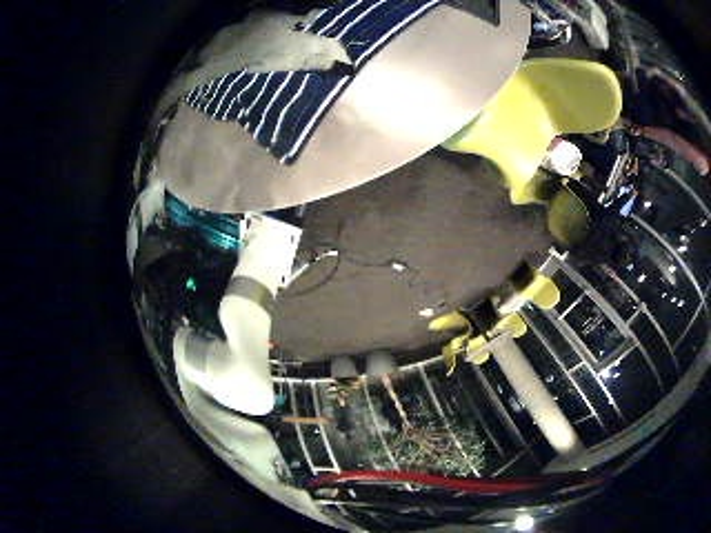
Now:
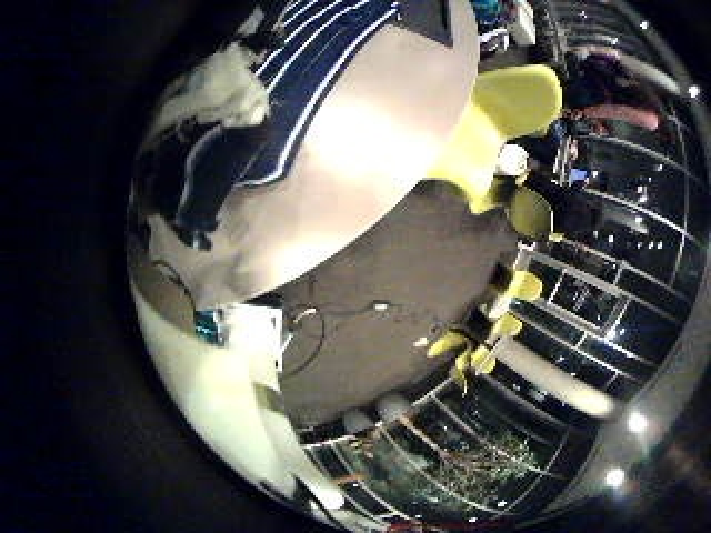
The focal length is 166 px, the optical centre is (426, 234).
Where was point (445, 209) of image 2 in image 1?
[485, 191]
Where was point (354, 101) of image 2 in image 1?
[394, 63]
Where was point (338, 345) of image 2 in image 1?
[350, 291]
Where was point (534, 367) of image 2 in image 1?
[522, 376]
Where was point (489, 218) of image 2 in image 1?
[528, 213]
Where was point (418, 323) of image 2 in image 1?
[429, 293]
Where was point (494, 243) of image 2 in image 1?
[526, 240]
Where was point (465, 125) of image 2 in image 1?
[518, 107]
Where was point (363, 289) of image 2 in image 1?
[386, 246]
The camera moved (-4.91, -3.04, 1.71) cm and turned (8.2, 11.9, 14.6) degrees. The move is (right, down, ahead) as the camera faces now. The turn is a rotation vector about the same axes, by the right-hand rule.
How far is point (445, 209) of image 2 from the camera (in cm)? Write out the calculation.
Same point in image 1: (485, 191)
Lens distortion: small
Without the rotation = (485, 191) rotated by (-8.2, -11.9, -14.6) degrees = (439, 209)
Shift in x = 439 - 445 = -6 px, too small to triangulate
Estimated depth ≈ 143.1 cm
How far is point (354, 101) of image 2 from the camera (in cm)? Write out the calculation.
Same point in image 1: (394, 63)
Lens distortion: too large to triangulate
Estimated depth ≈ 15.6 cm
